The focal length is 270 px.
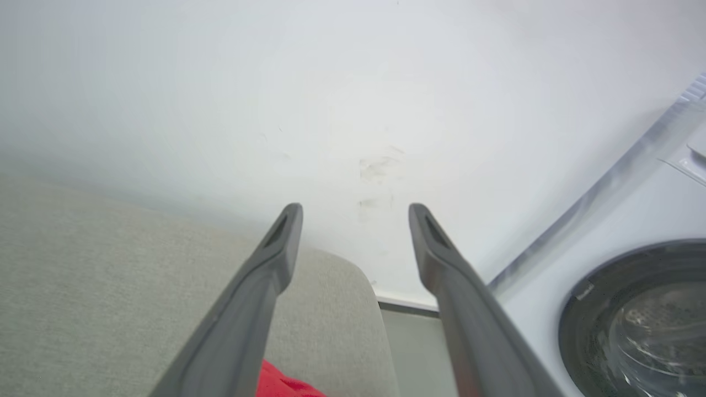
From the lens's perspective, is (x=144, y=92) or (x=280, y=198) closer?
(x=144, y=92)

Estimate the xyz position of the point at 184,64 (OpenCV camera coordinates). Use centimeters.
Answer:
(-26.9, -20.9, 43.0)

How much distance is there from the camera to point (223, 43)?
42.2 cm

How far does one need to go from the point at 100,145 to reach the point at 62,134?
64 mm

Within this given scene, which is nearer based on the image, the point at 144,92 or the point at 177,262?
the point at 177,262

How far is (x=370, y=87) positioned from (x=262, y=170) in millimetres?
263

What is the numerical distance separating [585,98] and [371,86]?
1.479ft

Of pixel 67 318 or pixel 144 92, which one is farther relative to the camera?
pixel 144 92

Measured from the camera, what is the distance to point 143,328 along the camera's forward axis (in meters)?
0.256

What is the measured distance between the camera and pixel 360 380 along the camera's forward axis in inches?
12.49

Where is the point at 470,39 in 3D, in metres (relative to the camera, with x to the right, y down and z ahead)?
(0.205, -0.264, 0.456)

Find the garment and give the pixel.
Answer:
[283, 385]

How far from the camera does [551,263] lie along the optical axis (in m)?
0.690

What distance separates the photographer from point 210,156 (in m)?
0.513

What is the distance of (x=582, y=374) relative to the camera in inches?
24.43

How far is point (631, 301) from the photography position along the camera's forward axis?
57.5cm

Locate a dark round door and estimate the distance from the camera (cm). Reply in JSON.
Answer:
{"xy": [640, 320], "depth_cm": 55.9}

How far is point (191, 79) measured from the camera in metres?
0.442

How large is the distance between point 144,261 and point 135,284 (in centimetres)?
3.6
